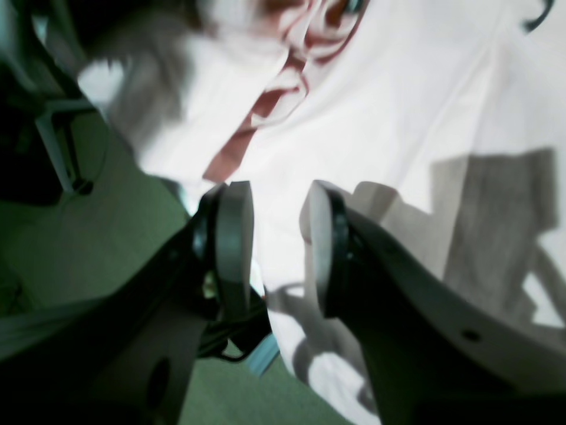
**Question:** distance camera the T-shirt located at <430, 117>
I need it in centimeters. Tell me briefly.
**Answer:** About 18.0 centimeters.

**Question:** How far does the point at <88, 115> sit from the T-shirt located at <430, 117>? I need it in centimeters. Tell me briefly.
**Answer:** approx 148.3 centimeters

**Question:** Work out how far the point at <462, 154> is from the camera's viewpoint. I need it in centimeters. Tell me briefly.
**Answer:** The depth is 17.5 centimeters.

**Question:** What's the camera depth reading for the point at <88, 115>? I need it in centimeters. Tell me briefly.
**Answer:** 131.6 centimeters from the camera.

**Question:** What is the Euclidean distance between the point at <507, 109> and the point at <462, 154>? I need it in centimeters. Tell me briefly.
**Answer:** 3.2 centimeters

